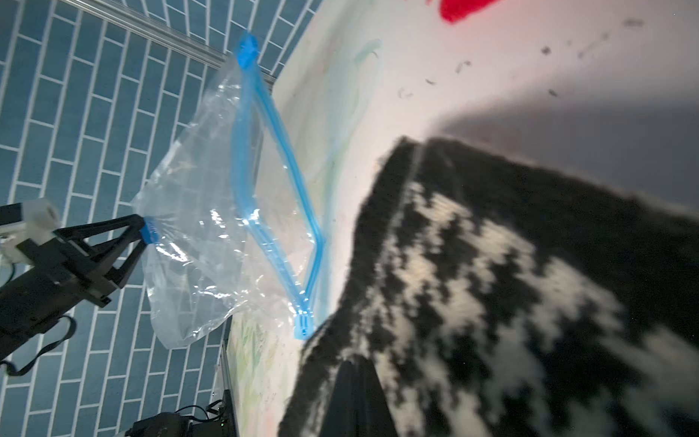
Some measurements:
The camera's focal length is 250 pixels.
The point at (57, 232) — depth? 26.8 centimetres.
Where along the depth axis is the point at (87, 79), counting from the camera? 56.0 centimetres.
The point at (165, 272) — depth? 36.4 centimetres.
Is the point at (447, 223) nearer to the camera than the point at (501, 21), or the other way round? The point at (447, 223).
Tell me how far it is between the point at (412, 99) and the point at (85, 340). 85.4 centimetres.
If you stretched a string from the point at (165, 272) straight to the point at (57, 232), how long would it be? 12.1 centimetres.
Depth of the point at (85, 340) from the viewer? 58.8 centimetres.
